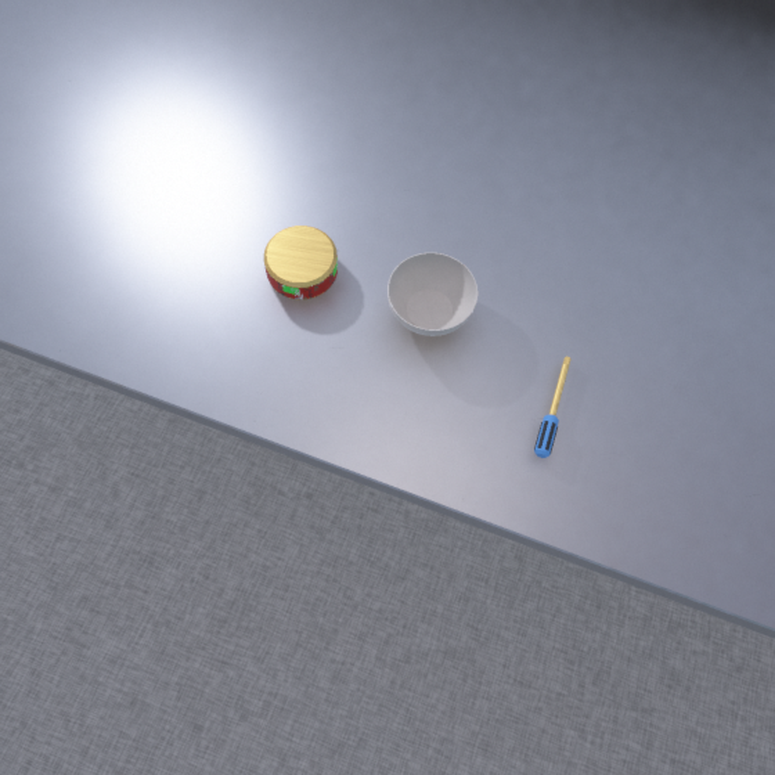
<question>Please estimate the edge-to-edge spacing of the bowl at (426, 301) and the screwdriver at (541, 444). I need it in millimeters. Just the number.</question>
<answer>117</answer>
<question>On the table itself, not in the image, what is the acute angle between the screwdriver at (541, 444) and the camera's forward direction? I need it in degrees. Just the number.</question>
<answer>15</answer>
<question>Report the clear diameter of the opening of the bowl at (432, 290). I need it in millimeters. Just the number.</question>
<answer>99</answer>
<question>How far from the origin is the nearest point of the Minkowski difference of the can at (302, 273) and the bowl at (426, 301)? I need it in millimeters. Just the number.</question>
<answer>67</answer>
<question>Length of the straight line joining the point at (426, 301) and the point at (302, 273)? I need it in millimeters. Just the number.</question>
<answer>149</answer>
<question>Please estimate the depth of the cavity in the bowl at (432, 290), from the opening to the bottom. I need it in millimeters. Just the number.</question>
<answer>42</answer>
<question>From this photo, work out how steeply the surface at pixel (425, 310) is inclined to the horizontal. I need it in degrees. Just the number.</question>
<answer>0</answer>
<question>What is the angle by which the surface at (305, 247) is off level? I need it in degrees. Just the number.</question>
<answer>0</answer>
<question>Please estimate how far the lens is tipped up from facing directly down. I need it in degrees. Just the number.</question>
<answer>24</answer>
